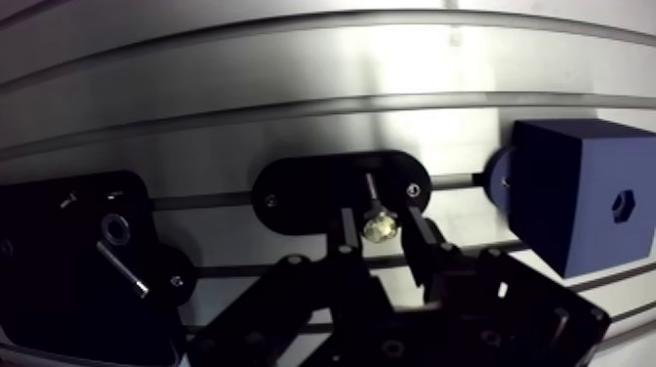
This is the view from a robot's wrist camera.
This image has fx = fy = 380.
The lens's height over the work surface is 21.1 centimetres.
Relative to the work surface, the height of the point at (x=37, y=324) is 1.6 centimetres.
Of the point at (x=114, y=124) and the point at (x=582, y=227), the point at (x=114, y=124) is lower.
